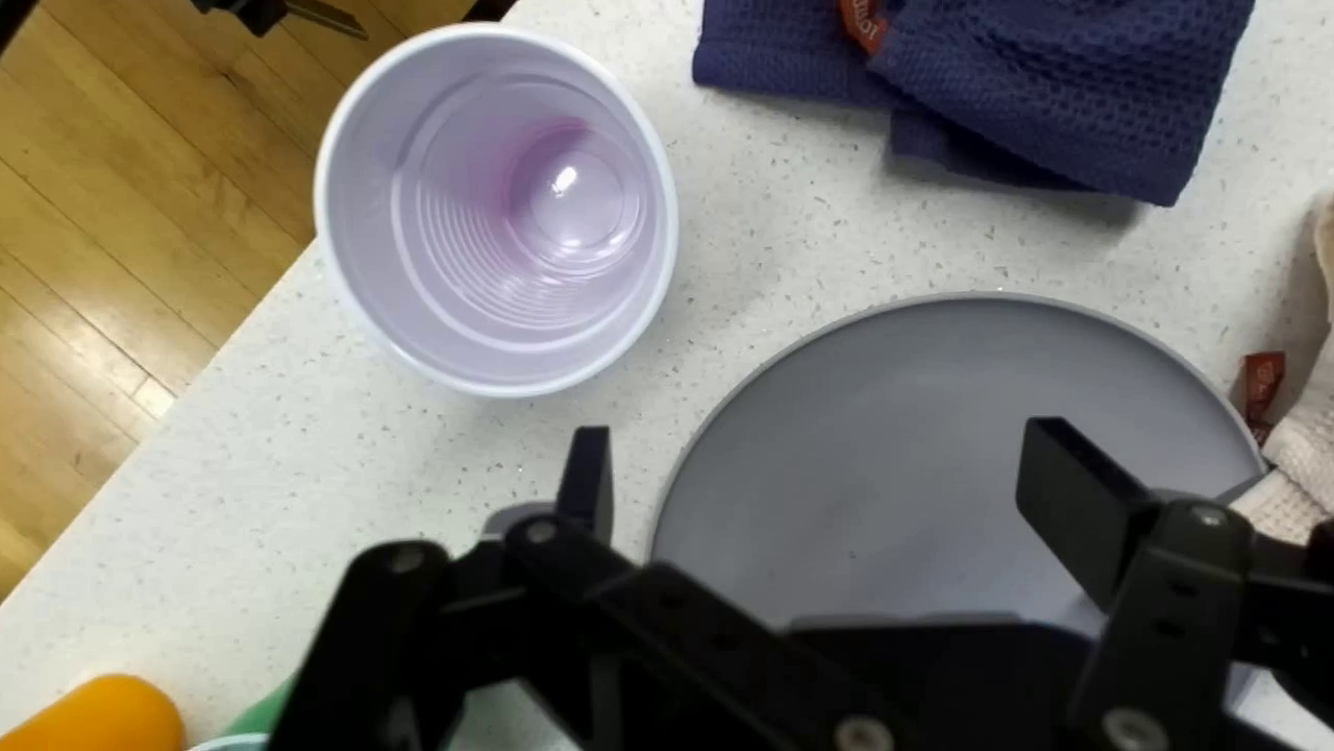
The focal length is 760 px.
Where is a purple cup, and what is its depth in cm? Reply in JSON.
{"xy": [495, 209], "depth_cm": 29.2}
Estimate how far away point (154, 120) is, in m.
1.161
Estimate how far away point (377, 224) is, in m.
0.213
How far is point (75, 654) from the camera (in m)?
0.371
